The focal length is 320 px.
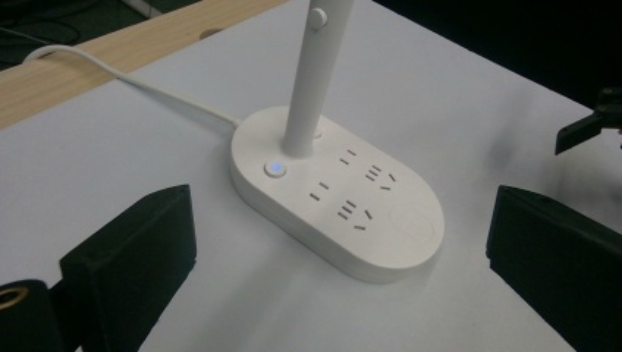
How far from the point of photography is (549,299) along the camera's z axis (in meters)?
0.072

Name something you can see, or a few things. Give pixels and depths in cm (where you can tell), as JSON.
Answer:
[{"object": "small button", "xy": [275, 167], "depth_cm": 23.5}, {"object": "white cord", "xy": [122, 77]}]

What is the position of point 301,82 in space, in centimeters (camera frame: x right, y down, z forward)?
(-0.6, -5.8, 19.6)

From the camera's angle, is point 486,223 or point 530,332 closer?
point 530,332

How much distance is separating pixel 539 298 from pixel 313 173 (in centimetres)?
17.9

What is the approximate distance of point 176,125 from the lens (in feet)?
0.928

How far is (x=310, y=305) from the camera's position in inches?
8.43

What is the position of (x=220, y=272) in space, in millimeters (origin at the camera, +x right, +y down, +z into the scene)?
(-61, 65, 216)

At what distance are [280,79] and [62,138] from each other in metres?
0.207

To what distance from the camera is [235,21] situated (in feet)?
1.430

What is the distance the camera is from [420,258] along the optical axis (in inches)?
8.52

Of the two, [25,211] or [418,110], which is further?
[418,110]

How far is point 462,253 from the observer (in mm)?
264

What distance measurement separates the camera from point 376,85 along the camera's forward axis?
14.97 inches

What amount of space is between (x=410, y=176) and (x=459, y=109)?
0.181 m

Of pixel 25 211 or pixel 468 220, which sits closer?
pixel 25 211

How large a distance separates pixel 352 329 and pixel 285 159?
129 millimetres

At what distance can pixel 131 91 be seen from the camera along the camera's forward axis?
0.296 meters
